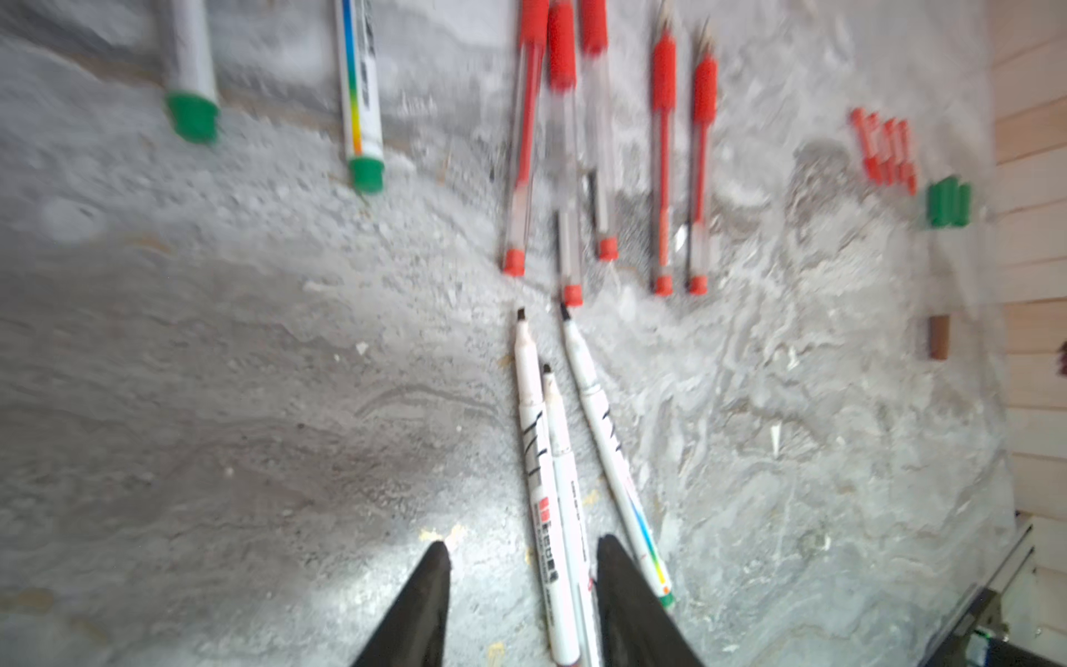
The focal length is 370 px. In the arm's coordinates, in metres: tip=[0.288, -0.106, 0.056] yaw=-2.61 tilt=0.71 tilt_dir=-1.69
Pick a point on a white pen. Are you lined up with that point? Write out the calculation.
White pen: at (594, 399)
Spot straight below the gripper: (460, 506)
Error right in the picture ~ 0.053 m
Error up in the picture ~ 0.035 m
Picture right, in the arm's axes = (cos(yaw), sin(yaw)) = (cos(-2.61), sin(-2.61)) = (-0.862, -0.507)
Picture up, in the arm's axes = (-sin(yaw), cos(yaw)) = (0.507, -0.862)
Move = error right * picture right + error up * picture up = 0.053 * (-0.862, -0.507) + 0.035 * (0.507, -0.862) = (-0.028, -0.057) m
Goal = tip + move = (0.288, -0.106) + (-0.028, -0.057) = (0.260, -0.163) m
Distance to move = sqrt((-0.028)**2 + (-0.057)**2) = 0.064 m
Lined up (within 0.02 m)? 0.064 >= 0.02, so no
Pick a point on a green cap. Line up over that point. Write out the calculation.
Green cap: at (194, 112)
Spot straight below the gripper: (460, 506)
Error right in the picture ~ -0.076 m
Error up in the picture ~ 0.105 m
Picture right, in the arm's axes = (cos(yaw), sin(yaw)) = (cos(-2.61), sin(-2.61)) = (-0.862, -0.507)
Picture up, in the arm's axes = (-sin(yaw), cos(yaw)) = (0.507, -0.862)
Move = error right * picture right + error up * picture up = -0.076 * (-0.862, -0.507) + 0.105 * (0.507, -0.862) = (0.119, -0.052) m
Goal = tip + move = (0.288, -0.106) + (0.119, -0.052) = (0.407, -0.158) m
Distance to move = sqrt(0.119**2 + (-0.052)**2) = 0.130 m
Lined up to begin with (within 0.02 m)? 0.130 >= 0.02, so no
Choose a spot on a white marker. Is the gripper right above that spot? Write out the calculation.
White marker: at (187, 43)
Spot straight below the gripper: (460, 506)
Error right in the picture ~ -0.078 m
Error up in the picture ~ 0.120 m
Picture right, in the arm's axes = (cos(yaw), sin(yaw)) = (cos(-2.61), sin(-2.61)) = (-0.862, -0.507)
Picture up, in the arm's axes = (-sin(yaw), cos(yaw)) = (0.507, -0.862)
Move = error right * picture right + error up * picture up = -0.078 * (-0.862, -0.507) + 0.120 * (0.507, -0.862) = (0.128, -0.064) m
Goal = tip + move = (0.288, -0.106) + (0.128, -0.064) = (0.416, -0.170) m
Distance to move = sqrt(0.128**2 + (-0.064)**2) = 0.143 m
Lined up (within 0.02 m)? 0.143 >= 0.02, so no
